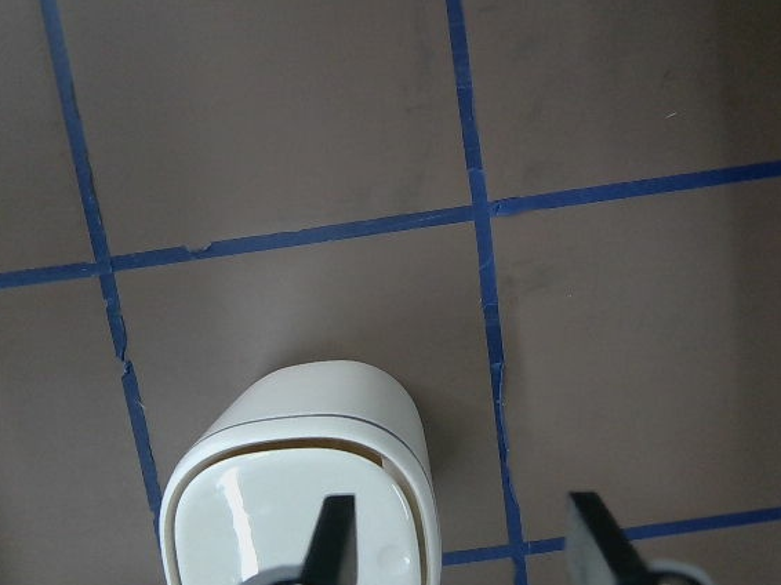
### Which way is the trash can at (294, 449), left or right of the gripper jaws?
Left

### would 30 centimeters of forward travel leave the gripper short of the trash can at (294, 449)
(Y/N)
N

